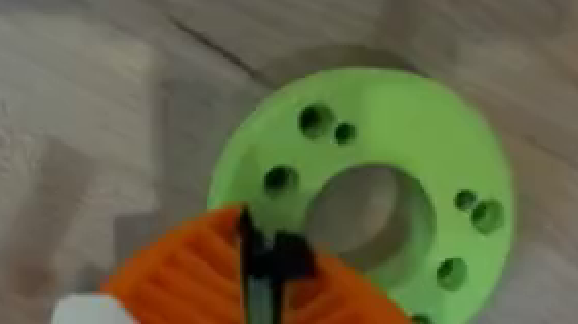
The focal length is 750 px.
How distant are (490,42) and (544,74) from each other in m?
0.02

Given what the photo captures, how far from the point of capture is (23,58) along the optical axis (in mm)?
202

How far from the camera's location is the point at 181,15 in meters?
0.21

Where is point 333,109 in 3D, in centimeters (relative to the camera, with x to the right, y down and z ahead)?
(1.2, -1.4, 20.2)

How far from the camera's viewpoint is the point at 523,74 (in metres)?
0.23

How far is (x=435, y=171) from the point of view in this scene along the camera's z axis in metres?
0.21

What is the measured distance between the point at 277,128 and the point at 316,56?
0.079 ft

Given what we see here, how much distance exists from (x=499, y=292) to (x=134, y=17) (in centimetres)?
14.0

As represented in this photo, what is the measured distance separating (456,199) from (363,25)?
5.6 centimetres

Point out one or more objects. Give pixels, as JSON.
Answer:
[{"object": "flat bright green ring disc", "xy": [398, 201]}, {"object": "screw", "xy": [277, 251]}]

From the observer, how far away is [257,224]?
0.687ft

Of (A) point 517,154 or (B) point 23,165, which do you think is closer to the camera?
(B) point 23,165

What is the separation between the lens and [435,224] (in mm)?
211

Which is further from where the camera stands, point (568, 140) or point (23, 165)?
point (568, 140)

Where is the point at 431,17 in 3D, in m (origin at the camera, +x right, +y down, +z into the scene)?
(0.041, -0.041, 0.221)

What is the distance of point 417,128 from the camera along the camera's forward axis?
20.5cm

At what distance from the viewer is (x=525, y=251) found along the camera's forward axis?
24.0cm
